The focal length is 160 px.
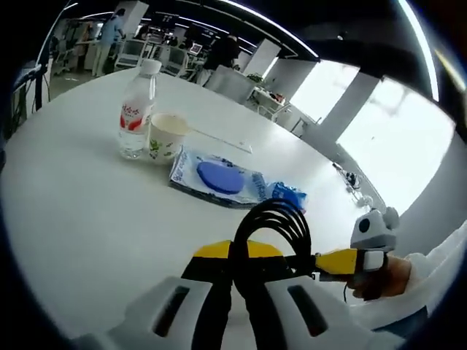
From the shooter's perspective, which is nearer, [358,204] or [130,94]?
[130,94]

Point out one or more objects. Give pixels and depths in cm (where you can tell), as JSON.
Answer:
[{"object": "white counter", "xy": [80, 211]}, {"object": "water bottle", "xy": [137, 110]}, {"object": "blue disc", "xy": [216, 177], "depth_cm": 31.0}, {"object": "paper cup", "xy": [166, 137], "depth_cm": 22.0}, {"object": "blue packet", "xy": [286, 195]}]

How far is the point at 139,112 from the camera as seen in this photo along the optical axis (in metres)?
0.18

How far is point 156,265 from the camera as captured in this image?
0.15 meters

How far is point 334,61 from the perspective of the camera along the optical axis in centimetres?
259.7

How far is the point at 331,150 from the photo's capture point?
2405mm

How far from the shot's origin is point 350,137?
211.6cm

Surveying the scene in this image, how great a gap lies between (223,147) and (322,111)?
332.3 cm

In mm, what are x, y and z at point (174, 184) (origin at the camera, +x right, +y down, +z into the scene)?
(-111, 18, 252)

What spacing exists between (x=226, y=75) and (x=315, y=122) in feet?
7.66

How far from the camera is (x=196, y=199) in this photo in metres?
0.26

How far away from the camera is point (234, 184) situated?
32.4cm

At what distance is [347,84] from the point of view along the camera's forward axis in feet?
7.35

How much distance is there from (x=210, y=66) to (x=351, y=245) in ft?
9.32

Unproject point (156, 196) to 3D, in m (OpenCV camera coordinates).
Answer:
(-0.131, 0.037, 0.222)

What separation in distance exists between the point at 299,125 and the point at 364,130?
137.2cm

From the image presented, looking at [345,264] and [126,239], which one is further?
[126,239]

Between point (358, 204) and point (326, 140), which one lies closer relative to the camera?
point (358, 204)
